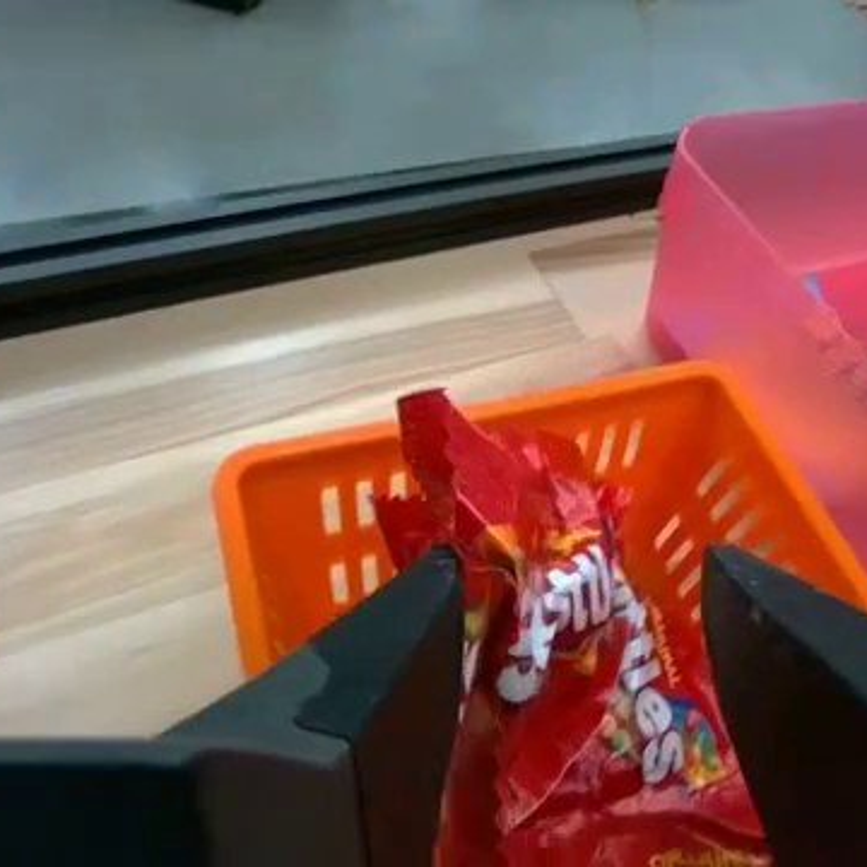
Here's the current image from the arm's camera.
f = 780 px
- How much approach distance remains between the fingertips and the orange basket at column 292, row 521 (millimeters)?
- ~43 mm
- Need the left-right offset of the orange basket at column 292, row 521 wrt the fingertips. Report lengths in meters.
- Left by 0.054 m
